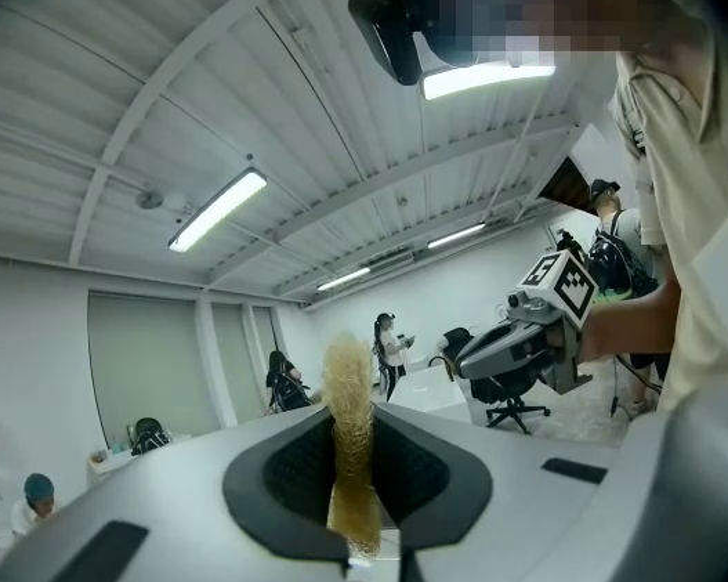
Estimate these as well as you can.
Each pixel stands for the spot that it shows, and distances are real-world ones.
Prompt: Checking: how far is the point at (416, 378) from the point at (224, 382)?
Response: Somewhere around 2.72 metres.

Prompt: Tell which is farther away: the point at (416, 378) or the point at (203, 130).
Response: Looks like the point at (416, 378).

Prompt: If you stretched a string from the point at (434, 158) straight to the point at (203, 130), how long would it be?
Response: About 2.11 metres apart.

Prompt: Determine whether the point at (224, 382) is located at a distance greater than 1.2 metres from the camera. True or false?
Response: true

